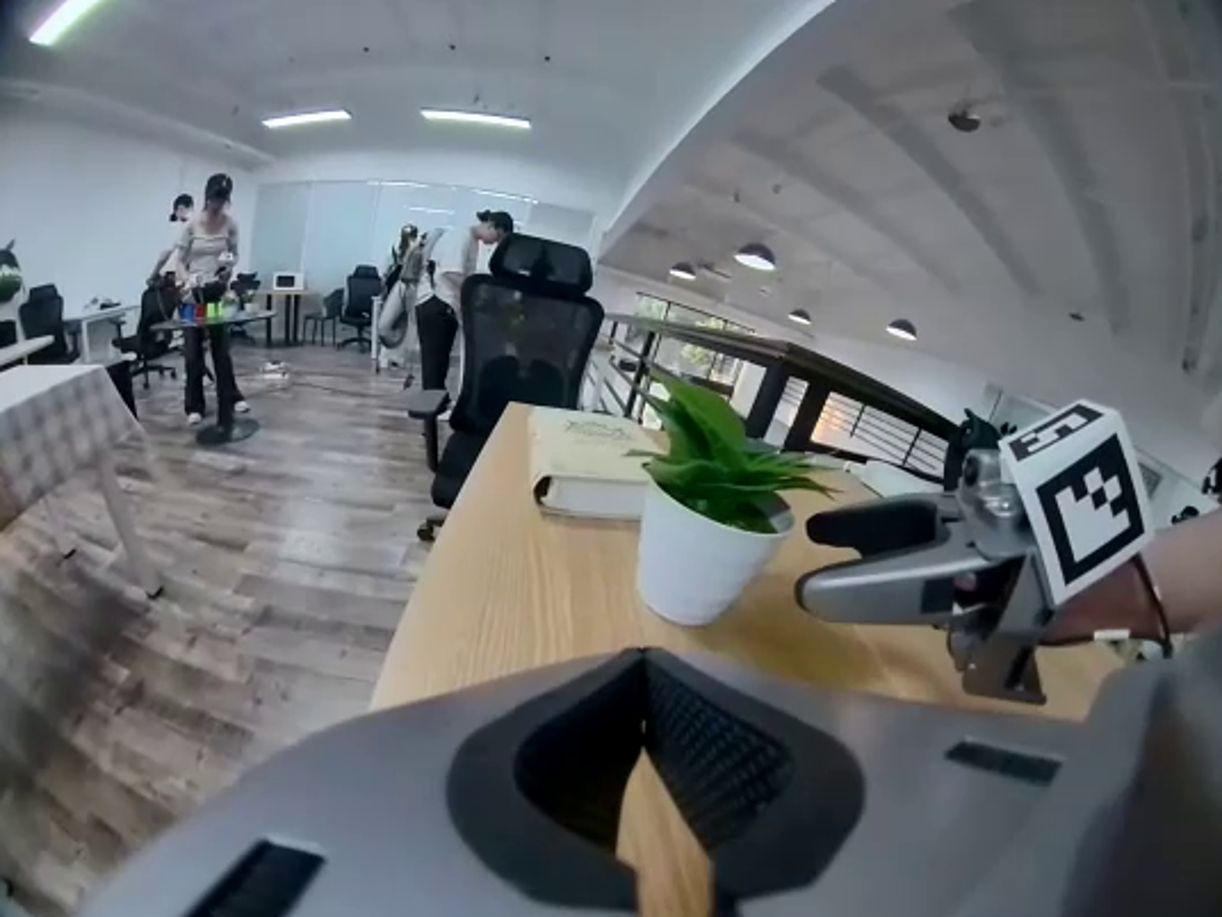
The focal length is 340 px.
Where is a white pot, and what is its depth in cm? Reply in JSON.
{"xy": [696, 564], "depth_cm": 20.9}
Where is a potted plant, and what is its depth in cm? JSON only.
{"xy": [732, 487], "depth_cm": 20.8}
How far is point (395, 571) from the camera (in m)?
1.07
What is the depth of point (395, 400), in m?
2.54
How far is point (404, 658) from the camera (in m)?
0.16
